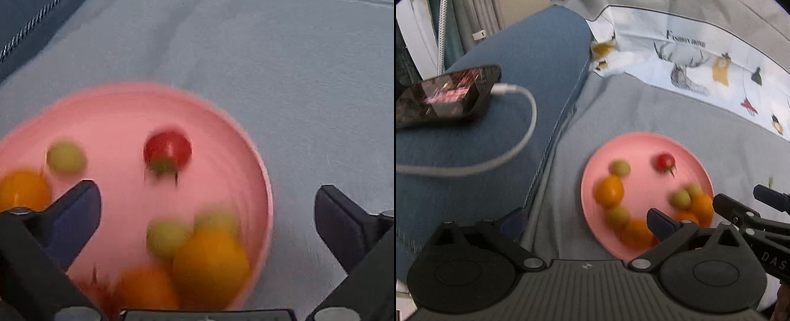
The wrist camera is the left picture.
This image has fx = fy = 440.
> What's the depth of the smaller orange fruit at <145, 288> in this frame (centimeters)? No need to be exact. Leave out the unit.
21
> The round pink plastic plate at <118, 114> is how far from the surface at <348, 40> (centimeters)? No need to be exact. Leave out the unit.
19
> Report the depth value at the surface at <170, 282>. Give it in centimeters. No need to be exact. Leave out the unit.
21
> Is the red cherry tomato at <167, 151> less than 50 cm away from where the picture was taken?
yes
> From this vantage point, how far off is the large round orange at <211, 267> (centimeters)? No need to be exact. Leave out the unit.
21
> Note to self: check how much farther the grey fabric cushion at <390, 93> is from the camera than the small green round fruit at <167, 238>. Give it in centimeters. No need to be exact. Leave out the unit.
6
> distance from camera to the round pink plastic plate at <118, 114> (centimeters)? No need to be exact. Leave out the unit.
31
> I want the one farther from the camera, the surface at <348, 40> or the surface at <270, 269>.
surface at <348, 40>
